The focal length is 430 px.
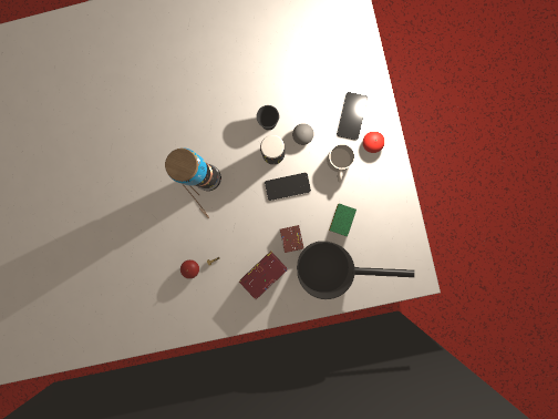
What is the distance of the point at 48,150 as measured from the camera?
139.4cm

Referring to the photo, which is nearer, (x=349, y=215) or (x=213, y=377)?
(x=349, y=215)

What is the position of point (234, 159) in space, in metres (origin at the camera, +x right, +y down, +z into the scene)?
(-0.145, -0.162, 1.385)

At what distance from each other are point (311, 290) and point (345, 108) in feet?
1.916

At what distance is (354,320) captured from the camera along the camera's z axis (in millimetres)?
2074

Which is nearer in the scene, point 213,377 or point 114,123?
point 114,123

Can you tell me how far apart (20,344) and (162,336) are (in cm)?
47.7

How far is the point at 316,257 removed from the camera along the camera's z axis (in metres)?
1.373

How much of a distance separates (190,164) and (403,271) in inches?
26.64

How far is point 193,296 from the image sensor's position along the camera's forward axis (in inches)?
54.33

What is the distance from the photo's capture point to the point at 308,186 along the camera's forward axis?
1.373 m

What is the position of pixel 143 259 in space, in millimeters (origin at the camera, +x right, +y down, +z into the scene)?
(-441, 164, 1384)

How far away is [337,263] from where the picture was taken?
54.02 inches

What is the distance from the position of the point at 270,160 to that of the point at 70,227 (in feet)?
2.312

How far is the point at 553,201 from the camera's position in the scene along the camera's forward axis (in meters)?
2.093

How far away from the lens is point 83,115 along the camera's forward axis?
139.4cm

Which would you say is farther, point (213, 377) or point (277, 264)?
point (213, 377)
